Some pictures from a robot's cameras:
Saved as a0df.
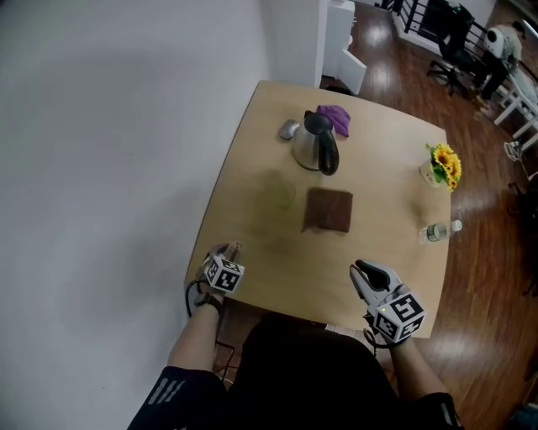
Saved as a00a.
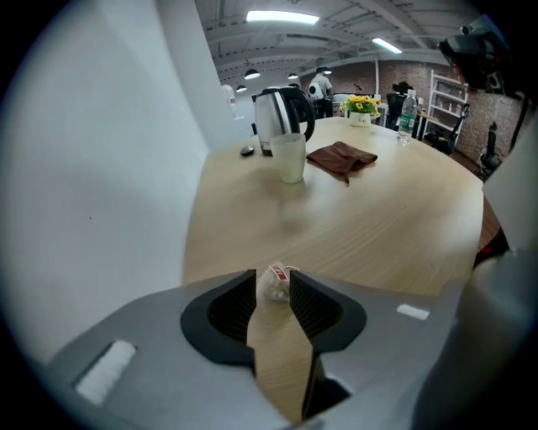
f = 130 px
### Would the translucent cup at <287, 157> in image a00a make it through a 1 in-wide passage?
No

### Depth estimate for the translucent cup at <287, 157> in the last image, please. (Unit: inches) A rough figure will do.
10 in

